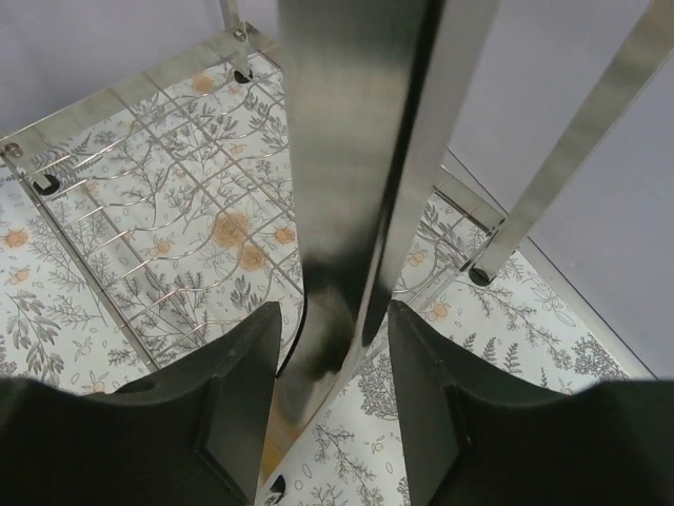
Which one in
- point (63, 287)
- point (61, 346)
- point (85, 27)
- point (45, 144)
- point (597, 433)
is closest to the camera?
point (597, 433)

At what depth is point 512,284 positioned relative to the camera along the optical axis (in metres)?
0.395

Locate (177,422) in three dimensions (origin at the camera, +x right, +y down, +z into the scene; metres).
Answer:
(-0.022, 0.023, 0.057)

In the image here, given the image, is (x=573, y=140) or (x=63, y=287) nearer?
(x=573, y=140)

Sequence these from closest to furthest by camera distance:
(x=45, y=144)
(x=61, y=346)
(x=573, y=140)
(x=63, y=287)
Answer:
(x=573, y=140)
(x=61, y=346)
(x=63, y=287)
(x=45, y=144)

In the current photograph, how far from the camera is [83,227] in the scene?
16.28 inches

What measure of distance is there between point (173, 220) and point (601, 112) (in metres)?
0.370

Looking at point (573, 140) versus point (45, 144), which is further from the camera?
point (45, 144)

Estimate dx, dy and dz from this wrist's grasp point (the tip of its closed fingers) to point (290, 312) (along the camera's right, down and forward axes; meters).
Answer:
(-0.041, 0.031, 0.227)

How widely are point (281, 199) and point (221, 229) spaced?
69mm

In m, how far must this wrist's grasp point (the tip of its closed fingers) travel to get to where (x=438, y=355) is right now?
0.062

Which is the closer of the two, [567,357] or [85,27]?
[567,357]

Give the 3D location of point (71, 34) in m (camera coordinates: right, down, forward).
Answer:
(-0.302, -0.253, 0.464)

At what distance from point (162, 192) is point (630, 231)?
0.438 m

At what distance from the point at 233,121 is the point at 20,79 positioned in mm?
248

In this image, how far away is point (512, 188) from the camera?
16.69 inches

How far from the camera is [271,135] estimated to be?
1.572 ft

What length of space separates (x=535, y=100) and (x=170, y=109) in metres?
0.402

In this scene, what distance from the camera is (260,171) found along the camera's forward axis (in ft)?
1.486

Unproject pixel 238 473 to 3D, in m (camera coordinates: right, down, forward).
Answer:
(-0.022, 0.048, 0.091)

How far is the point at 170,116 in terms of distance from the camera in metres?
0.490

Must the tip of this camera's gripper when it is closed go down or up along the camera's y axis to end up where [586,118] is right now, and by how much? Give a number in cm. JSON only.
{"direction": "up", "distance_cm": 9.4}

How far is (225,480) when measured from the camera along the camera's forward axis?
0.080 m

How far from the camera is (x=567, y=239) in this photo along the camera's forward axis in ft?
1.294

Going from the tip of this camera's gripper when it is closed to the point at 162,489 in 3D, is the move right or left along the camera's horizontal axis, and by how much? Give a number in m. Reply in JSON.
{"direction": "left", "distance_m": 0.024}

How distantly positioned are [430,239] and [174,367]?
13.98 inches

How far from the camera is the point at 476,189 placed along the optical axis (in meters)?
0.454
